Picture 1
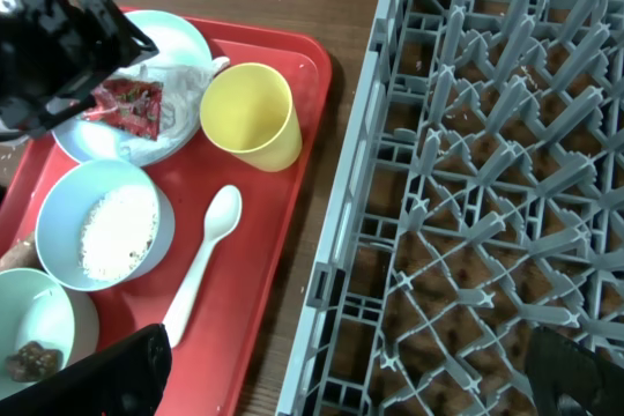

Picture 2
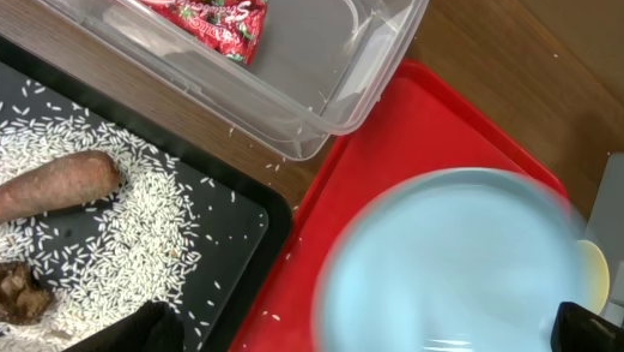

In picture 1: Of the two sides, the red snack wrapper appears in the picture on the left.
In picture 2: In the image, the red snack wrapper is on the left.
